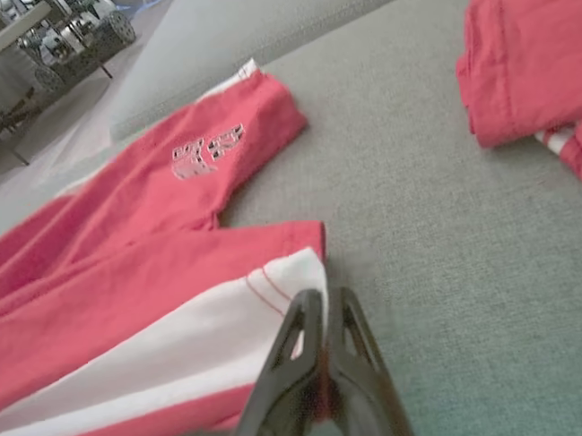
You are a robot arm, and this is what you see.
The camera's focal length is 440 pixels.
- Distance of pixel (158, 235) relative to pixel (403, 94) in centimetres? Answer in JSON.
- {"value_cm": 17}
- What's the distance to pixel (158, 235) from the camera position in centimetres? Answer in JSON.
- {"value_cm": 22}
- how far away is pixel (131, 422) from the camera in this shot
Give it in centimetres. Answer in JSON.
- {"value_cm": 15}
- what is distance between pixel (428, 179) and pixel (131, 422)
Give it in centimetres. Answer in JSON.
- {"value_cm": 16}
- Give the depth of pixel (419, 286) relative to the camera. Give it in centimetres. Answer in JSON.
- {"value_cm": 18}
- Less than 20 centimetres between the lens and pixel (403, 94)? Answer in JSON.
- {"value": false}
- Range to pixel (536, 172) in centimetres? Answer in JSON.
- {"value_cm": 19}
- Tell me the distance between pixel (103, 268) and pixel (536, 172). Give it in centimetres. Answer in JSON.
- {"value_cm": 20}
